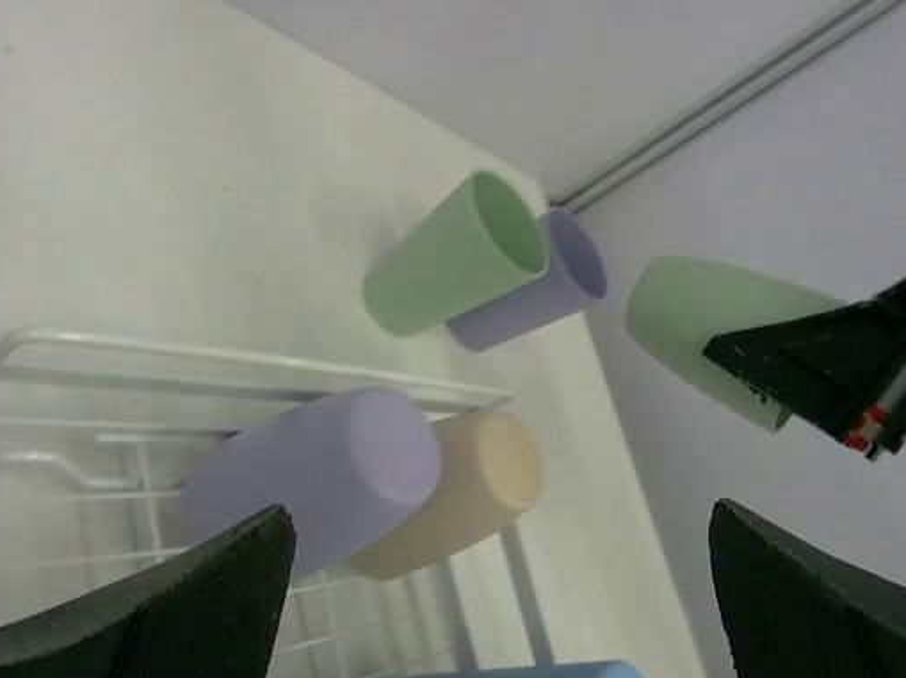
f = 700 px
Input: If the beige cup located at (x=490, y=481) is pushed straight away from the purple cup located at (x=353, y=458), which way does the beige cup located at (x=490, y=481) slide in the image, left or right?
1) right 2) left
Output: 1
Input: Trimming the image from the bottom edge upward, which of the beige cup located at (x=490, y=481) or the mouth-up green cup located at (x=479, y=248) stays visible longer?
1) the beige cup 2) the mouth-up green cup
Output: 2
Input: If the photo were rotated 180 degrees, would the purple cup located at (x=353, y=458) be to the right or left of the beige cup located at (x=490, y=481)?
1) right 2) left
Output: 1
